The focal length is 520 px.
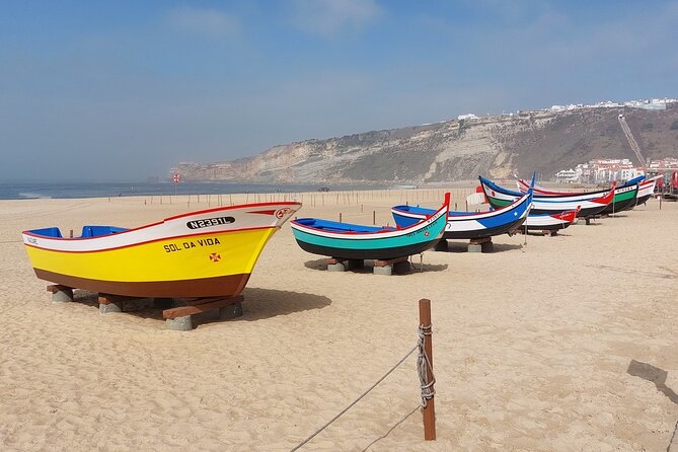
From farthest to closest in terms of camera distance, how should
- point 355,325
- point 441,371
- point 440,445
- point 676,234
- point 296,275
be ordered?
point 676,234 > point 296,275 > point 355,325 > point 441,371 > point 440,445

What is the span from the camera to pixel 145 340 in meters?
7.88

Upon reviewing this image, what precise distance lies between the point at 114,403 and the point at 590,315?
24.6ft

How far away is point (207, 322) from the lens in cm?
878

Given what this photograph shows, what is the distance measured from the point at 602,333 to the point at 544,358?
5.16ft

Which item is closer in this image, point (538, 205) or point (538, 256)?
point (538, 256)

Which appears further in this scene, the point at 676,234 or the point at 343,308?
the point at 676,234

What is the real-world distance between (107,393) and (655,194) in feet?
182

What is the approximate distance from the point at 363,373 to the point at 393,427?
4.58 ft

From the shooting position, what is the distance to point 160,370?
261 inches

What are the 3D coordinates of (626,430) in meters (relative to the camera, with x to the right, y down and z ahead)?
(2.77, 1.96, 5.04)

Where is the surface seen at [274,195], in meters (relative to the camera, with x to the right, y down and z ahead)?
(-8.12, -3.87, 65.56)

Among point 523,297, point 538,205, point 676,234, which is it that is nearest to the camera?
point 523,297

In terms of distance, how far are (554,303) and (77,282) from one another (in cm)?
890

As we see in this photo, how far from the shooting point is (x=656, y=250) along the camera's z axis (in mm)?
15664

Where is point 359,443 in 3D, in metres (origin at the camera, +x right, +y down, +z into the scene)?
(0.19, 2.00, 4.82)

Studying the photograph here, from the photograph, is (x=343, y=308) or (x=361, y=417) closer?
(x=361, y=417)

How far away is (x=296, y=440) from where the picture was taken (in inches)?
192

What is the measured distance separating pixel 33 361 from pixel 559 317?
8008 millimetres

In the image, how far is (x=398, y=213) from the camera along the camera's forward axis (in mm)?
17734

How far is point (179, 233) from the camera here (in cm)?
812

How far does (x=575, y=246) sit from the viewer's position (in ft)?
58.0

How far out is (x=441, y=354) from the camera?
23.5 ft
